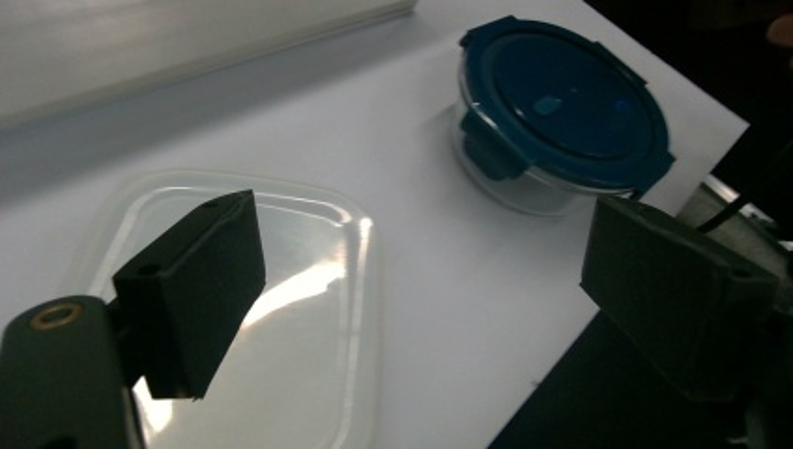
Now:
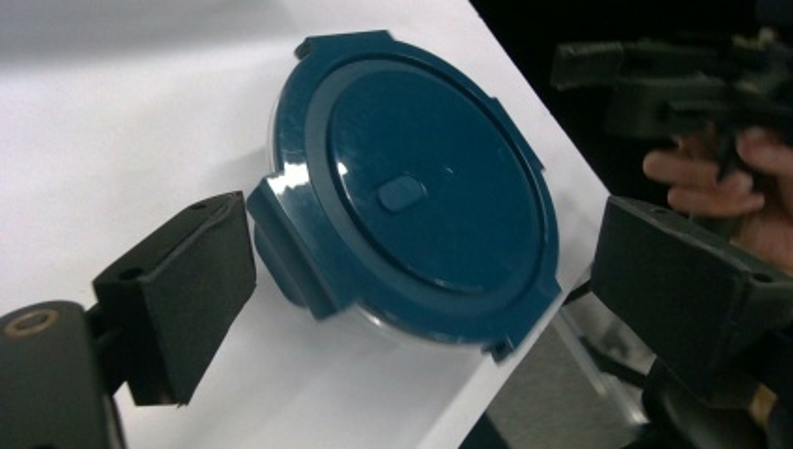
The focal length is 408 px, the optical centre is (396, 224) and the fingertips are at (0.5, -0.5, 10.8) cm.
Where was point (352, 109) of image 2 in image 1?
[505, 64]
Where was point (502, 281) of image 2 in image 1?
[629, 148]
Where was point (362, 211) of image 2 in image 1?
[527, 118]
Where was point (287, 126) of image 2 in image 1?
[472, 79]
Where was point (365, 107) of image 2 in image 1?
[512, 62]
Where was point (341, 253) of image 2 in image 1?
[523, 140]
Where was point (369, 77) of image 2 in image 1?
[509, 45]
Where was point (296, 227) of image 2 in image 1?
[495, 129]
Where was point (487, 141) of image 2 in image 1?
[595, 69]
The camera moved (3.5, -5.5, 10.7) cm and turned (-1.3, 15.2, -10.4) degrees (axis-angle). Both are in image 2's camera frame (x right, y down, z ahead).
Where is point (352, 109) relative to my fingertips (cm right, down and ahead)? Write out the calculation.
Match in image 1: (505, 64)
Lens distortion: small
With the camera's turn undone = (505, 64) rotated by (1.3, -15.2, 10.4) degrees = (422, 72)
Disparity in x = 422 - 352 = 70 px
Pixels from centre = 422 - 396 = 26 px
Depth = (focal length * move right - pixels from centre * move ahead) / disparity = (408 * 3.5 - 26 * 10.7) / 70 = (1428 - 278.2) / 70 = 1149.8 / 70 = 16.4 cm
Right of the camera = (x - centre x) * depth / focal length = (352 - 396) * 16.4 / 408 = -1.8 cm
Down from the camera = (y - centre y) * depth / focal length = (109 - 224) * 16.4 / 408 = -4.6 cm
From the fingertips = (right, down, depth) - fingertips = (-1.8, -4.6, 16.4) - (0.5, -0.5, 10.8) = (-2.3, -4.1, 5.6) cm
Between the fingers? no
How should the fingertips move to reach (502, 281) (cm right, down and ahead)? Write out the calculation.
Match in image 1: (629, 148)
Lens distortion: small
With the camera's turn undone = (629, 148) rotated by (1.3, -15.2, 10.4) degrees = (512, 177)
Disparity in y = 177 - 281 = -104 px
Pixels from centre = 177 - 224 = -47 px
Depth = (focal length * move down - pixels from centre * move ahead) / disparity = (408 * (-5.5) - (-47) * 10.7) / (-104) = (-2244 - (-502.9)) / (-104) = -1741.1 / (-104) = 16.7 cm
Right of the camera = (x - centre x) * depth / focal length = (502 - 396) * 16.7 / 408 = 4.3 cm
Down from the camera = (y - centre y) * depth / focal length = (281 - 224) * 16.7 / 408 = 2.3 cm
From the fingertips = (right, down, depth) - fingertips = (4.3, 2.3, 16.7) - (0.5, -0.5, 10.8) = (3.8, 2.8, 5.9) cm
Between the fingers? no
